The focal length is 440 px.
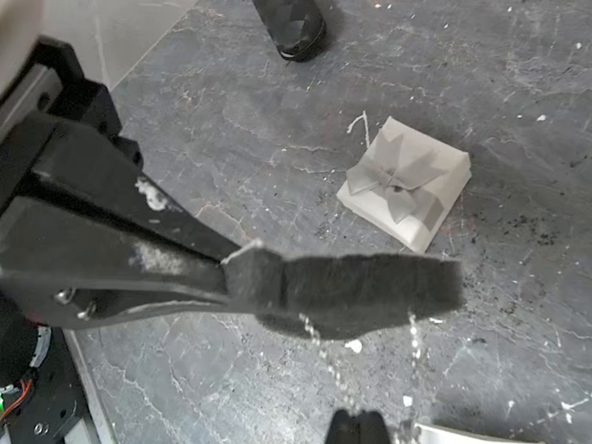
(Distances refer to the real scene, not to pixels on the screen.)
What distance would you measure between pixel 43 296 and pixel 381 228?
24.7cm

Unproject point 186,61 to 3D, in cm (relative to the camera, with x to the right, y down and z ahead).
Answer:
(-13.9, -19.8, 58.8)

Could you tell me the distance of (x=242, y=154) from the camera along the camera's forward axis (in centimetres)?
47.4

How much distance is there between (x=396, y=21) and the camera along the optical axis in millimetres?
448

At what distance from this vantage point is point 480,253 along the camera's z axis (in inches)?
12.57

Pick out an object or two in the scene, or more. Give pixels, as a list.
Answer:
- necklace (333, 369)

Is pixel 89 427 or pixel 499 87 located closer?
pixel 499 87

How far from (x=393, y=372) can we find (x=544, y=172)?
0.610 ft

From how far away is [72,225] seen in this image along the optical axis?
0.127m

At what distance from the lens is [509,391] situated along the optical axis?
27.9 centimetres

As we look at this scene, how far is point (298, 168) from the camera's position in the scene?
43.2cm

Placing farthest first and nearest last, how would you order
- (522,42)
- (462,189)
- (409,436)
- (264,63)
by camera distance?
1. (264,63)
2. (522,42)
3. (462,189)
4. (409,436)

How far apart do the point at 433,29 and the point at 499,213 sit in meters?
0.207

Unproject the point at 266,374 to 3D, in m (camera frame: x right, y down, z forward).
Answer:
(-0.020, 0.111, 0.367)

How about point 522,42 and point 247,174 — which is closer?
point 522,42

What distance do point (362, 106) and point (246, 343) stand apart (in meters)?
0.230

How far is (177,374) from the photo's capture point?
406mm

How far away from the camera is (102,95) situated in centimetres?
16.5
